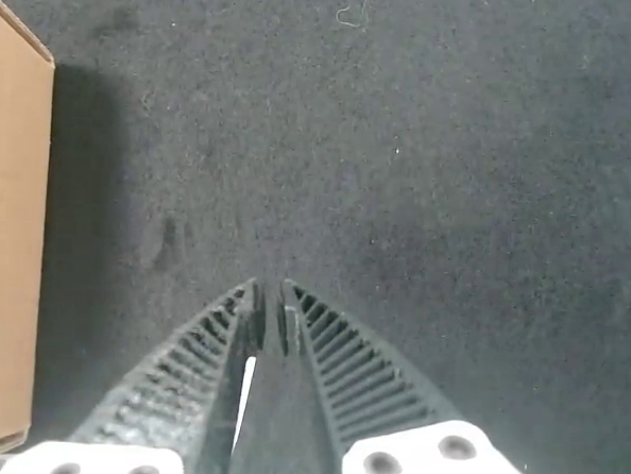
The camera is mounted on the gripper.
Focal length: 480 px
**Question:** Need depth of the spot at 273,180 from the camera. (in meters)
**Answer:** 0.189m

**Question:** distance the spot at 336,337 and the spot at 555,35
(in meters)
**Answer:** 0.161m

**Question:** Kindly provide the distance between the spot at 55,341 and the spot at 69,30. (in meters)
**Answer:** 0.130m

